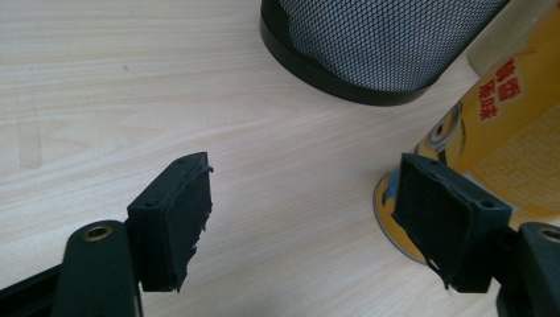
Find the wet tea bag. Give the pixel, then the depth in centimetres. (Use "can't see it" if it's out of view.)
can't see it
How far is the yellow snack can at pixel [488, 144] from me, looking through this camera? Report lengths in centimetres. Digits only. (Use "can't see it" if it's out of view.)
11.9
